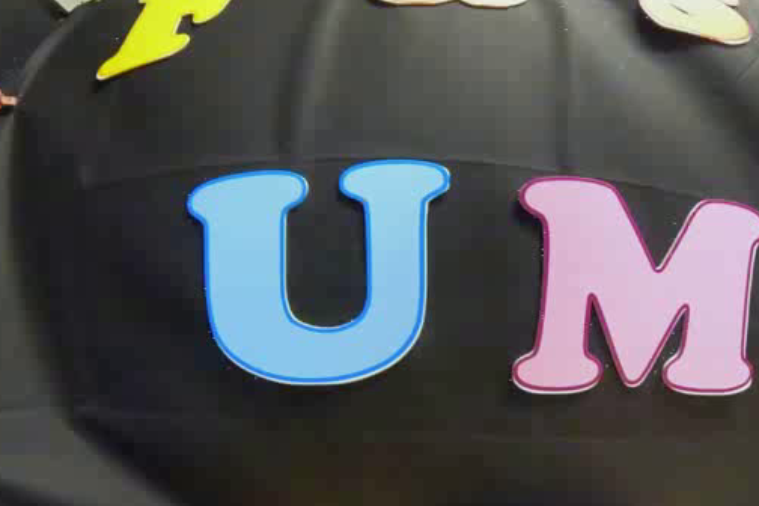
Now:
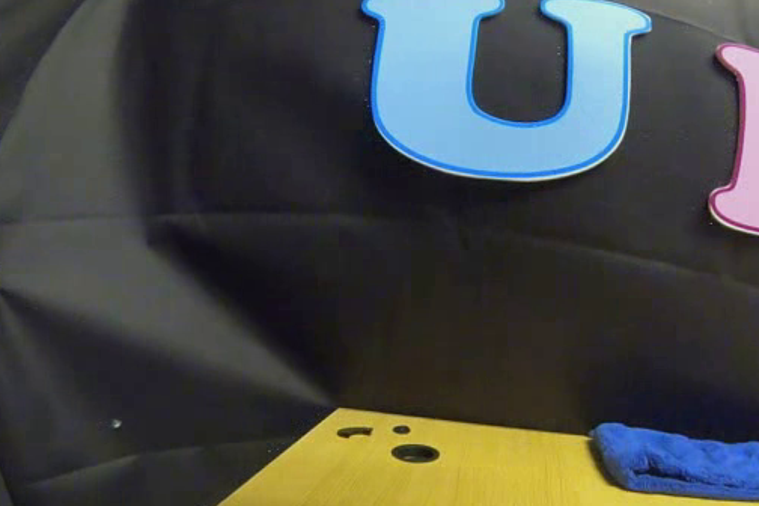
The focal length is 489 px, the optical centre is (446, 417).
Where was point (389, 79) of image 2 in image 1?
[218, 289]
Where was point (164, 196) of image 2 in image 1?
[73, 384]
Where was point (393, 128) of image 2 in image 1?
[229, 342]
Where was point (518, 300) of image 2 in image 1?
[359, 469]
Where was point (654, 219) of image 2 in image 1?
[464, 395]
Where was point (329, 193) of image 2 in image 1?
[196, 392]
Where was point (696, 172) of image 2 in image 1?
[503, 339]
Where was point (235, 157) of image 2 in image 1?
[121, 360]
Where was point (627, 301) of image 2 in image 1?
[451, 463]
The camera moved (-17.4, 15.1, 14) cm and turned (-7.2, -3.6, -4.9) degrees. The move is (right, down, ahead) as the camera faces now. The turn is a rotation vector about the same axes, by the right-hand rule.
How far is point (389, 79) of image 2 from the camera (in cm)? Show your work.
In image 1: (218, 289)
Lens distortion: too large to triangulate
Estimated depth ≈ 42.3 cm
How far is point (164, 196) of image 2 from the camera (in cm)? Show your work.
In image 1: (73, 384)
Lens distortion: too large to triangulate
Estimated depth ≈ 50.0 cm
